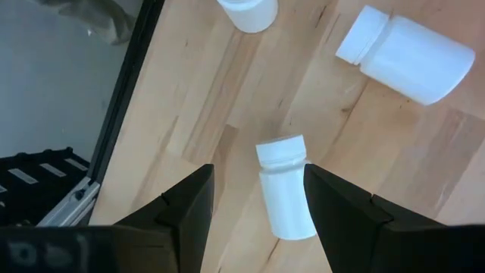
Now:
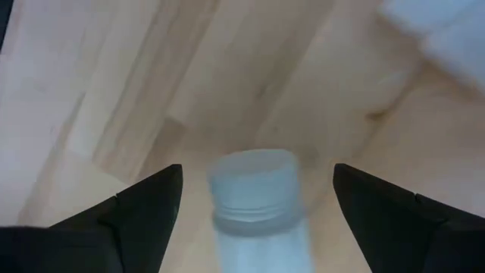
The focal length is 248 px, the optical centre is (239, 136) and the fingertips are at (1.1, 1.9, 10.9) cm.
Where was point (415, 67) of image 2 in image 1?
[362, 81]
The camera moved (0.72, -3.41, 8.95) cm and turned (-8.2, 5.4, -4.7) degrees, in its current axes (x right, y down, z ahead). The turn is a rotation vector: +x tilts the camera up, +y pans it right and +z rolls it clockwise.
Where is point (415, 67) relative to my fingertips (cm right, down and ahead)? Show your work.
Same point in image 1: (362, 81)
Lens distortion: small
Without the rotation = (362, 81) rotated by (8.2, -5.4, 4.7) degrees = (344, 55)
Parallax in x = 344 − 415 = -71 px
Pixels from centre = 344 − 239 = 105 px
Depth = (focal length × move right − pixels from centre × move ahead) ÷ parallax = (248 × 0.72 − 105 × 8.95) ÷ (-71) = (178.56 − 939.75) ÷ (-71) = -761.19 ÷ (-71) = 10.7 cm
Right of the camera = (x − centre x) × depth ÷ focal length = (415 − 239) × 10.7 ÷ 248 = 7.6 cm
Down from the camera = (y − centre y) × depth ÷ focal length = (67 − 136) × 10.7 ÷ 248 = -3.0 cm
Offset = (right, down, depth) − fingertips = (7.6, -3.0, 10.7) − (1.1, 1.9, 10.9) = (6.5, -4.9, -0.2) cm
Would closing now pinch that exact spot? no
